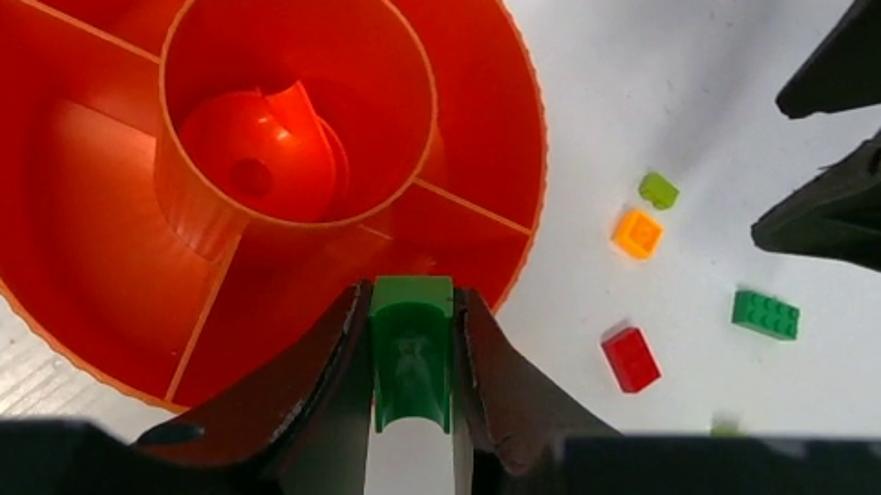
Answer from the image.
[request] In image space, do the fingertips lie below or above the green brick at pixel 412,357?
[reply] In the photo, the fingertips are above the green brick at pixel 412,357.
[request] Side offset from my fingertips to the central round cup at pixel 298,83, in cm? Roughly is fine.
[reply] It's 4 cm to the left.
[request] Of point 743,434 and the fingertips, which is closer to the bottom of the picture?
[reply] Point 743,434 is nearer the bottom of the picture than the fingertips.
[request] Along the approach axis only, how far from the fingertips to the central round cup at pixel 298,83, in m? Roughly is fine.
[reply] 0.09 m or so.
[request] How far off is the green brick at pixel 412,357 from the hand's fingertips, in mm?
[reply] Something like 18 mm.
